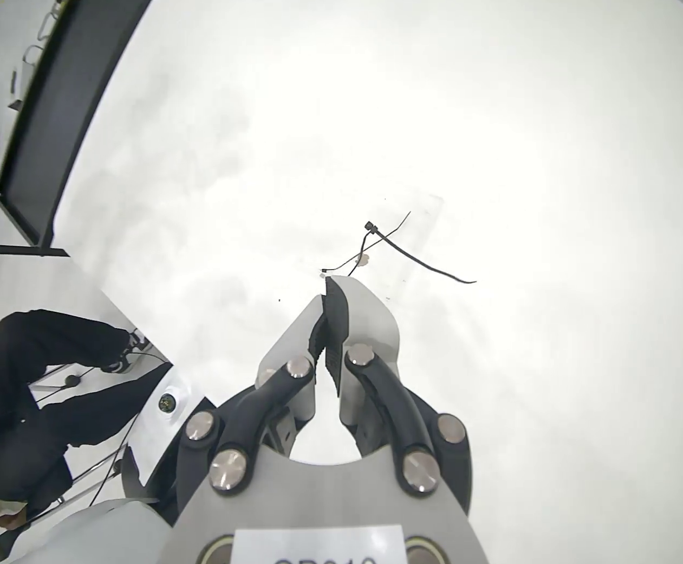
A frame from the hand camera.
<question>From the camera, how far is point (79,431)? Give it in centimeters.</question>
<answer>56 centimeters</answer>
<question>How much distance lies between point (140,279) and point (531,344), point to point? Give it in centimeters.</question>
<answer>44 centimeters</answer>
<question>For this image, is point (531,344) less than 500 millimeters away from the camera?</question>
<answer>yes</answer>
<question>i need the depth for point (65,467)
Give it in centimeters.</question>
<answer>63 centimeters</answer>
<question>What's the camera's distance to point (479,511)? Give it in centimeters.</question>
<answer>24 centimeters</answer>
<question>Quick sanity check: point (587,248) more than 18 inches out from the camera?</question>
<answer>no</answer>
